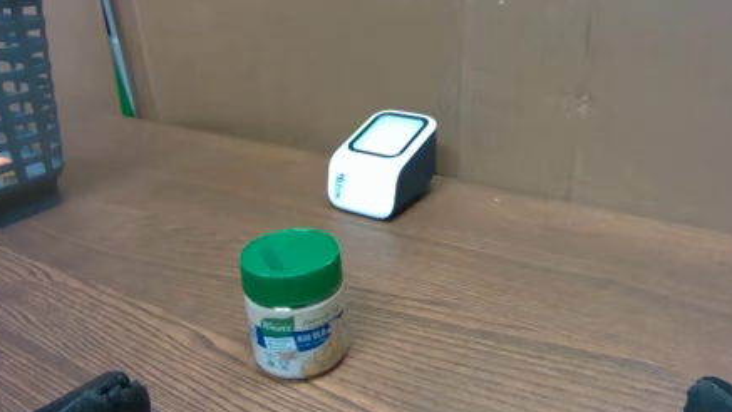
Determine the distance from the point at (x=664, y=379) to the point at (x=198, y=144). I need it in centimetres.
73.1
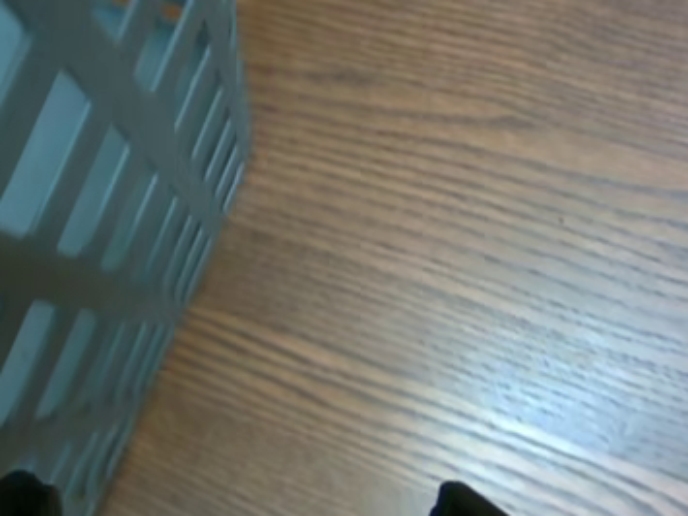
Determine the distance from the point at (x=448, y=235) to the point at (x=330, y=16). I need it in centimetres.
11.8
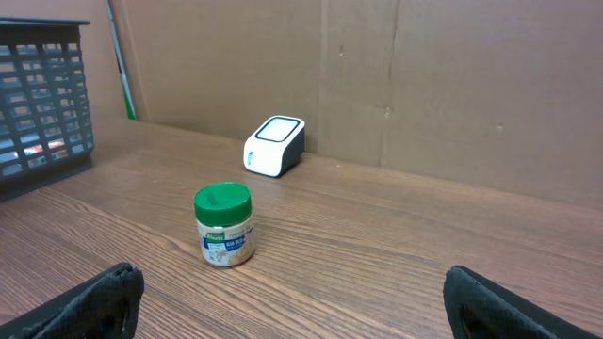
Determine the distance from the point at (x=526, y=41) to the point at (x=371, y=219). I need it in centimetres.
36.3
